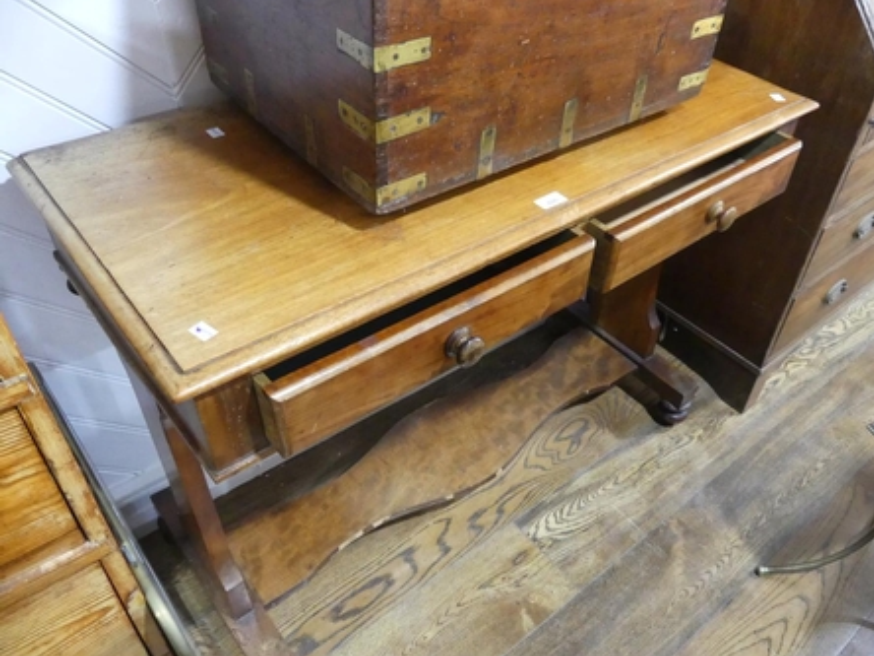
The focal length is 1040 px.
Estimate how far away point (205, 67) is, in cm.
142.4
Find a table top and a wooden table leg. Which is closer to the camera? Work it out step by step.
Table top: at (312, 247), depth ≈ 121.7 cm
Wooden table leg: at (227, 574), depth ≈ 155.8 cm
Compare the depths: 121.7 < 155.8
Answer: table top
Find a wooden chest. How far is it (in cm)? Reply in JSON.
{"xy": [453, 62], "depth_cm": 120.1}
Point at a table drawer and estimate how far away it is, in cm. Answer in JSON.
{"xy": [420, 343], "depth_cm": 123.2}
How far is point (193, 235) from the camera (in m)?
1.21
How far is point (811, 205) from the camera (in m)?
1.83
